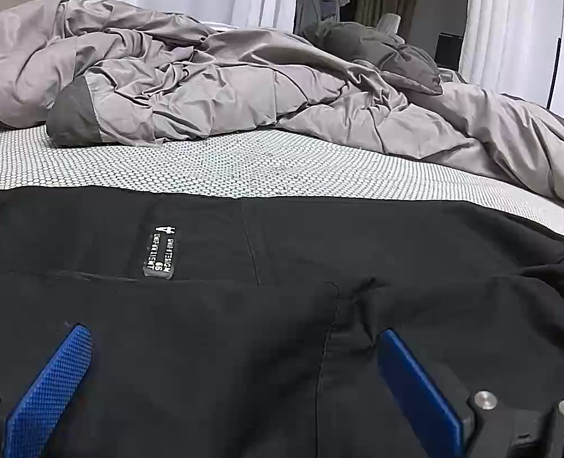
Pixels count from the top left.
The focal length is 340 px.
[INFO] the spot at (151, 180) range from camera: 42.9 cm
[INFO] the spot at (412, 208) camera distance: 41.5 cm
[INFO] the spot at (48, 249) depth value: 23.5 cm
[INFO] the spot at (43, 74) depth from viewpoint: 52.4 cm
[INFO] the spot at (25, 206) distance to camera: 27.4 cm
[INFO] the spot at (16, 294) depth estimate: 18.1 cm
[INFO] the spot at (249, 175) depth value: 49.7 cm
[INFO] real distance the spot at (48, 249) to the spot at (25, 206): 8.4 cm
